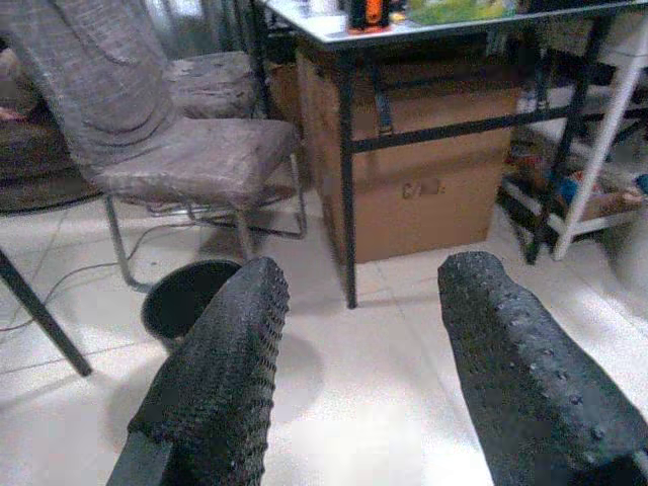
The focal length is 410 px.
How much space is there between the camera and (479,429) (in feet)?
0.260

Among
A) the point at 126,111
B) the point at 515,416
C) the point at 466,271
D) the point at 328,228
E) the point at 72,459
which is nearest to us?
the point at 515,416

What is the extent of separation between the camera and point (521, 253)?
128.2cm

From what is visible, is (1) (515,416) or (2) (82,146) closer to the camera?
(1) (515,416)

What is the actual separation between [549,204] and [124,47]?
3.961 ft

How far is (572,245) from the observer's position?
4.246 feet

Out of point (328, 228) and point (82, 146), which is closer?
point (82, 146)

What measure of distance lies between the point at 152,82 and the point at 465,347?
1.305m

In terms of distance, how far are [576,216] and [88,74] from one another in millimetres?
1323

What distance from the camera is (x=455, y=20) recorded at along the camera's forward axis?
77.6 centimetres

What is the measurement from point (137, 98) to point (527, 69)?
3.306ft

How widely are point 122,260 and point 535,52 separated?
1220 mm

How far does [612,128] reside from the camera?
1012 mm

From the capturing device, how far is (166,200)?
984mm

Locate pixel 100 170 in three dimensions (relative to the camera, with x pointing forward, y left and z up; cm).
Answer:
(101.0, 55.7, 17.2)

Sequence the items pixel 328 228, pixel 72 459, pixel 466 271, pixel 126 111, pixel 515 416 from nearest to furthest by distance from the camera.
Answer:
pixel 515 416
pixel 466 271
pixel 72 459
pixel 126 111
pixel 328 228

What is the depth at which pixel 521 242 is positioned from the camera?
4.345 feet

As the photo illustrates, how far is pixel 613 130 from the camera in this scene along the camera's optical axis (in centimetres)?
101.3

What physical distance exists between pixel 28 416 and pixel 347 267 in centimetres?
82.5

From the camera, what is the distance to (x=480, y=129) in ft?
3.058

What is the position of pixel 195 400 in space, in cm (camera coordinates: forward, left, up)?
(6.0, 1.9, -2.3)

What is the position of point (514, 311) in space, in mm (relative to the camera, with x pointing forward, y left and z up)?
(70, -31, -12)

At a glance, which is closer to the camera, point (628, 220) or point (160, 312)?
point (160, 312)
